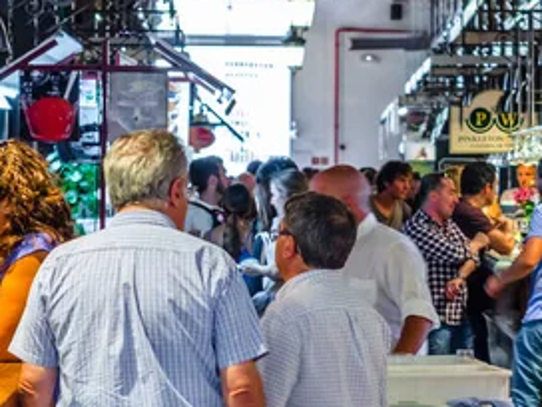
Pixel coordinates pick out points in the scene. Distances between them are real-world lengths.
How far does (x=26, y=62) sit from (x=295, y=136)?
81.6 feet

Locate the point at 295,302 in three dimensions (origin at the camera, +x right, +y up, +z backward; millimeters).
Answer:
(67, -267, -4609)

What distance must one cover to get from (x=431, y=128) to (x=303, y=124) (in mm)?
8927

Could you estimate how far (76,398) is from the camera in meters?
3.88

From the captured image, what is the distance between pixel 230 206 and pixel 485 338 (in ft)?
6.55

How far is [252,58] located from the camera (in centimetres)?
3343

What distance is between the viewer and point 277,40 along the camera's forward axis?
31.6 m

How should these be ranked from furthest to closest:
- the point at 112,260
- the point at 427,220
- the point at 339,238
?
the point at 427,220, the point at 339,238, the point at 112,260

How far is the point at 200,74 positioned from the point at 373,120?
23.4 m

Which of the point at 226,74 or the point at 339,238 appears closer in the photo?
the point at 339,238

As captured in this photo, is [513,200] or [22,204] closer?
[22,204]

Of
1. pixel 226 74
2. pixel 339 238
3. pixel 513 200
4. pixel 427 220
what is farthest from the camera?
pixel 226 74

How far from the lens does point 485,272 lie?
1165 centimetres

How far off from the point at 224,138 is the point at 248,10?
2551 millimetres

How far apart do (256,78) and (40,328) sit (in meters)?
30.3

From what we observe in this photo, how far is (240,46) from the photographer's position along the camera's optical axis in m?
32.0

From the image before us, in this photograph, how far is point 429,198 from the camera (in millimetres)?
10041

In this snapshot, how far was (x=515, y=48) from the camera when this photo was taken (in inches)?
677

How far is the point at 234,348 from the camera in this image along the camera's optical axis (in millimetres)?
3882

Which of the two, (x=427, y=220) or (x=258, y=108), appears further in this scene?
(x=258, y=108)

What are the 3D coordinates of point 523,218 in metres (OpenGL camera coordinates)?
(2.35, -0.14, -15.94)

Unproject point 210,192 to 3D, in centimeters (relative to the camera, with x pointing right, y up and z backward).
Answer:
(-46, 8, -1301)

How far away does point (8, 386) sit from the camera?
3.94 m
